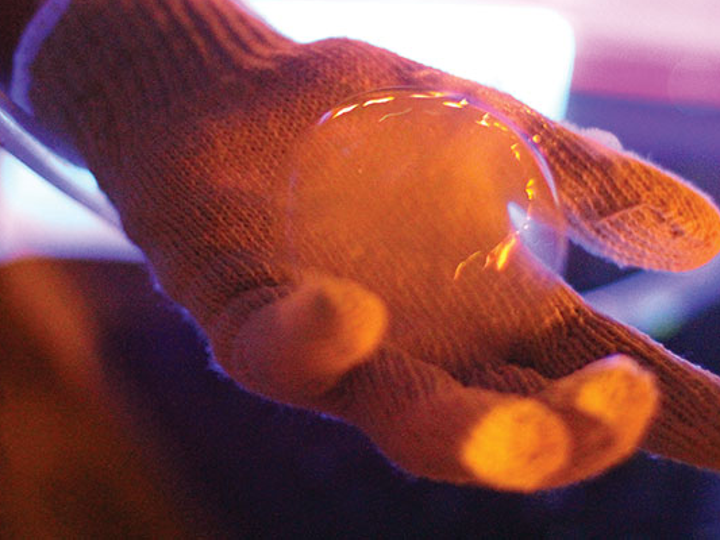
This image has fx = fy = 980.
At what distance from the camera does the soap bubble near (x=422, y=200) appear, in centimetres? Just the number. 24.3
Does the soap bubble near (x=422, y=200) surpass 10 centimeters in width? No
